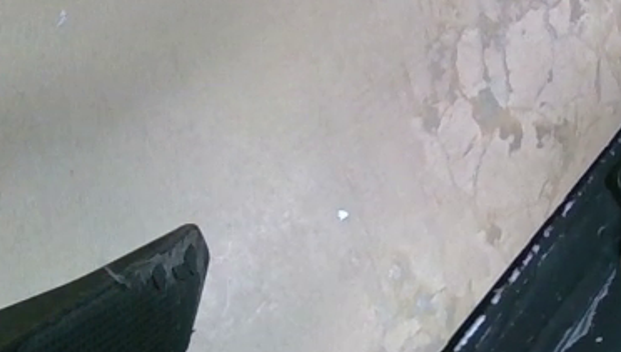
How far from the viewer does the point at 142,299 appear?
0.426ft

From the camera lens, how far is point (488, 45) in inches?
16.98

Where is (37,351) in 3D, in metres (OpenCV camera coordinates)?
(-0.033, 0.022, 0.101)

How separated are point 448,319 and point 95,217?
0.192 meters

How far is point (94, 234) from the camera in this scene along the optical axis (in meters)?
0.305

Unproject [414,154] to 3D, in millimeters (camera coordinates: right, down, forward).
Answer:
(58, -12, 394)

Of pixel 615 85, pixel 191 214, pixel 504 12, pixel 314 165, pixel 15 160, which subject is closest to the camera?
pixel 15 160

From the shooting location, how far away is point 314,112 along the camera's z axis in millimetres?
361

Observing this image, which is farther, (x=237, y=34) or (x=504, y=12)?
(x=504, y=12)

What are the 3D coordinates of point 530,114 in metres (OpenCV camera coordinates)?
(0.142, -0.039, 0.447)

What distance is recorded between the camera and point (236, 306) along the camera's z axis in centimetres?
33.3

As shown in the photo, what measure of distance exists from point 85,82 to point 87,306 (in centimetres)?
20.9

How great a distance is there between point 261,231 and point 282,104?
0.199 ft

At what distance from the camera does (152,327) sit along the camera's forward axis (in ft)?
0.440

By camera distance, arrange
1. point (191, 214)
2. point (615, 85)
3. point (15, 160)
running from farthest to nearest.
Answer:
point (615, 85)
point (191, 214)
point (15, 160)

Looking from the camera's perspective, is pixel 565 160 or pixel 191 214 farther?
pixel 565 160

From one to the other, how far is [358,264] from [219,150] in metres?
0.091

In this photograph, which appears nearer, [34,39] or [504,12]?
[34,39]

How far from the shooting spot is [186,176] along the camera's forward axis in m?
0.325

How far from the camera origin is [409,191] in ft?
1.279

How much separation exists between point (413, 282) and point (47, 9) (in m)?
0.215

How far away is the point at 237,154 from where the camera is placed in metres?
0.338

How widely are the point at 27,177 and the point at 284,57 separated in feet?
0.403
